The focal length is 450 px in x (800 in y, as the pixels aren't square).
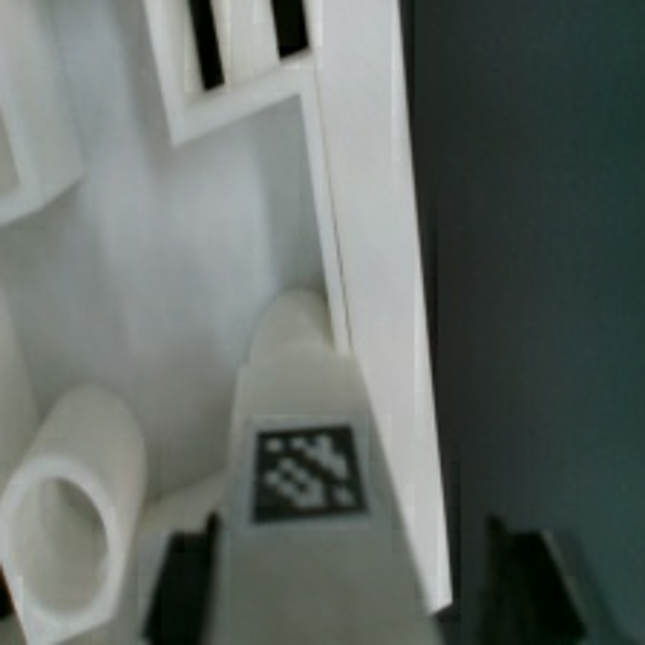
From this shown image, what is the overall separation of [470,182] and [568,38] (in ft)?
0.123

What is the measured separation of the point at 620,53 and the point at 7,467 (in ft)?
0.679

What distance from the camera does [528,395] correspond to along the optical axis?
0.164 meters

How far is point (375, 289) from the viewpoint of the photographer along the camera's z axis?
0.398 ft

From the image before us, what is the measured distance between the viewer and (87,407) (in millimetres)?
149

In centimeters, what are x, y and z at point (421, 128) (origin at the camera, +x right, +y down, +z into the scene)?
(3.0, -3.3, 14.2)

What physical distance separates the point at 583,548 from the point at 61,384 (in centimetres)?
19.4

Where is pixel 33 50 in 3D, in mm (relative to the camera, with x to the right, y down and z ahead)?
(-77, -40, 120)

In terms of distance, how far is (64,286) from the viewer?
14.6 centimetres

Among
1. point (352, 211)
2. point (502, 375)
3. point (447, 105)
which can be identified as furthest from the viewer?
point (502, 375)

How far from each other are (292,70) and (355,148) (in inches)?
0.75

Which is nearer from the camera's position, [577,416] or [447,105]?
[447,105]

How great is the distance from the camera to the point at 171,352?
0.501 feet

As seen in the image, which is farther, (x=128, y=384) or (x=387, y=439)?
(x=128, y=384)

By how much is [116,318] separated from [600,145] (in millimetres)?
161

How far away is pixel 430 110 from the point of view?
0.141 meters

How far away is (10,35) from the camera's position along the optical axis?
0.362 ft

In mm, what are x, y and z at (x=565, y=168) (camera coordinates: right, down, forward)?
(78, -27, 149)

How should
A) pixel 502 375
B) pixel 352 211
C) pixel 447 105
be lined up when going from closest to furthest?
pixel 352 211 → pixel 447 105 → pixel 502 375

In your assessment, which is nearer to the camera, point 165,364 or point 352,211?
point 352,211

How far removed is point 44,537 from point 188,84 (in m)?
0.100

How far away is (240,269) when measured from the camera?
0.486 feet

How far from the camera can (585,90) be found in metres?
0.144
